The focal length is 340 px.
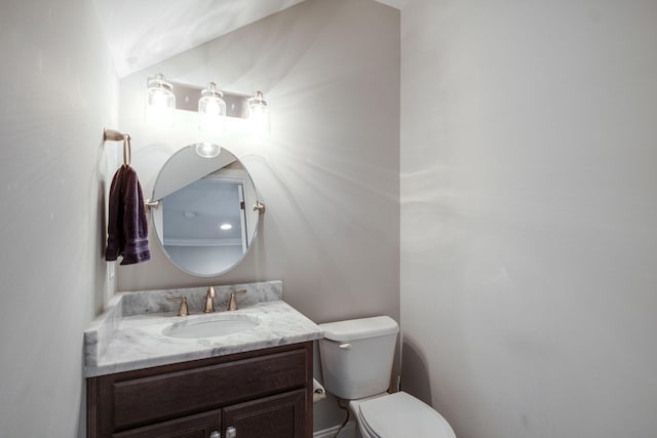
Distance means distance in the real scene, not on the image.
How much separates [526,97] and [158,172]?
64.5 inches

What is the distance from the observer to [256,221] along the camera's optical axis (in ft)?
5.76

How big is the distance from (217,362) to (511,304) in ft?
3.91

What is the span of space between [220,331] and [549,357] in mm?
1350

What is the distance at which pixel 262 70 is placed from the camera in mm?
1787

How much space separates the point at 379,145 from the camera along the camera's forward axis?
6.87 ft

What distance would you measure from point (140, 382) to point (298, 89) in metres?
1.53

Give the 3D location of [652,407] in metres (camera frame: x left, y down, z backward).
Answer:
(-0.96, 0.56, -1.00)

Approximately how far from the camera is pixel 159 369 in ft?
3.57

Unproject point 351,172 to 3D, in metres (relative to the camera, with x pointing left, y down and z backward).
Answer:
(-0.14, -0.27, -2.01)

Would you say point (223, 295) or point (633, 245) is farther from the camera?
point (223, 295)

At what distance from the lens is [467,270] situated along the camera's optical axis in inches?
65.0

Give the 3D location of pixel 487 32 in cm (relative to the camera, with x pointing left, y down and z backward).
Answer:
(-73, -86, -156)

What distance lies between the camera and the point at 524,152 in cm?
138

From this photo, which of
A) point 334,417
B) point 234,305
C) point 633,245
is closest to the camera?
point 633,245

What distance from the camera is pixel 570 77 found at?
122 cm

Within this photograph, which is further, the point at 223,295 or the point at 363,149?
the point at 363,149

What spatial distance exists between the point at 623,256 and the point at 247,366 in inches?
50.7

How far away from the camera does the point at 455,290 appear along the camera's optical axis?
172 centimetres

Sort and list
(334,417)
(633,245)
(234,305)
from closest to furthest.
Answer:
(633,245) < (234,305) < (334,417)

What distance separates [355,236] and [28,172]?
158 centimetres

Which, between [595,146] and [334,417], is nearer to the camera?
[595,146]

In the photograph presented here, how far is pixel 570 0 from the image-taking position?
122 cm
